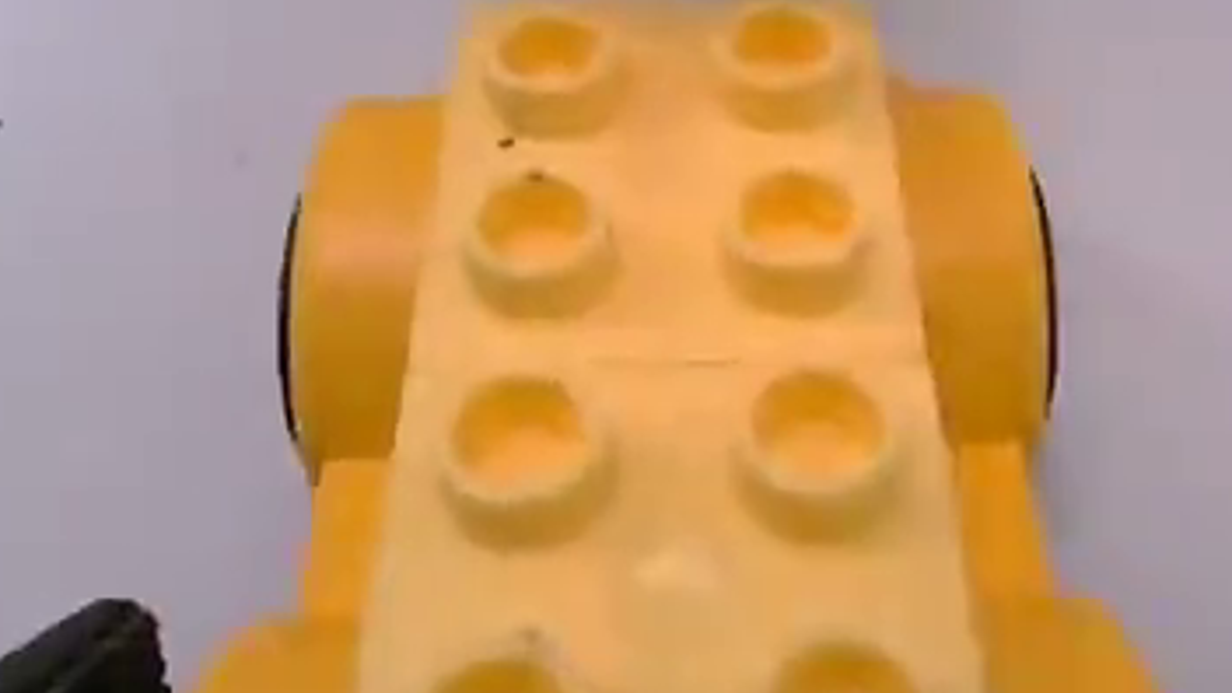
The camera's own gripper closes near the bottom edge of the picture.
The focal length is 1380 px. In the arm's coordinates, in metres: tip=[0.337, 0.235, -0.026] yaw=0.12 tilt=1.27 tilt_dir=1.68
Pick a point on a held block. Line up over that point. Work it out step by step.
Held block: pixel (673, 624)
Where the gripper would land: (745, 669)
Error right in the picture ≈ -0.004 m
Error up in the picture ≈ -0.011 m (measured in the arm's xy plane; from this camera angle, the point appears above the landing spot)
Picture right, in the arm's axes = (cos(yaw), sin(yaw)) = (cos(0.12), sin(0.12)) = (0.993, 0.120)
Picture up, in the arm's axes = (-sin(yaw), cos(yaw)) = (-0.120, 0.993)
Move = error right × picture right + error up × picture up = -0.004 × (0.993, 0.120) + (-0.011) × (-0.120, 0.993) = (-0.003, -0.011) m
Target = tip + move = (0.337, 0.235) + (-0.003, -0.011) = (0.334, 0.224) m
Length of the move = √((-0.003)² + (-0.011)²) = 0.011 m
Lined up before moving (within 0.02 m)? 0.011 < 0.02, so yes
